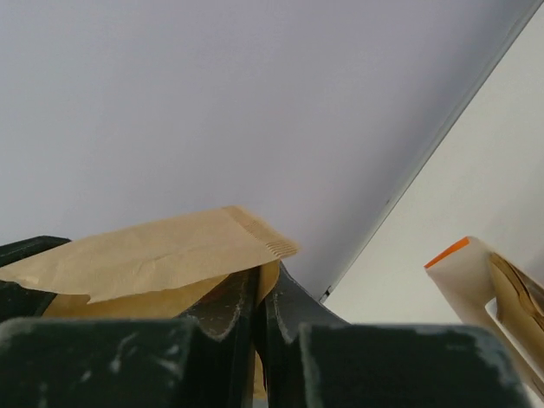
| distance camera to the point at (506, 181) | 0.42 metres. |
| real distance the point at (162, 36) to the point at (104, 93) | 0.11 metres. |
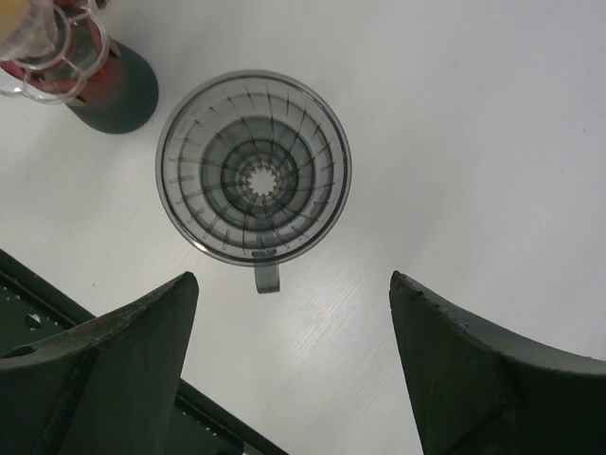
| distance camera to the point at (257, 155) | 0.25 metres. |
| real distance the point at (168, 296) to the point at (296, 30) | 0.38 metres. |
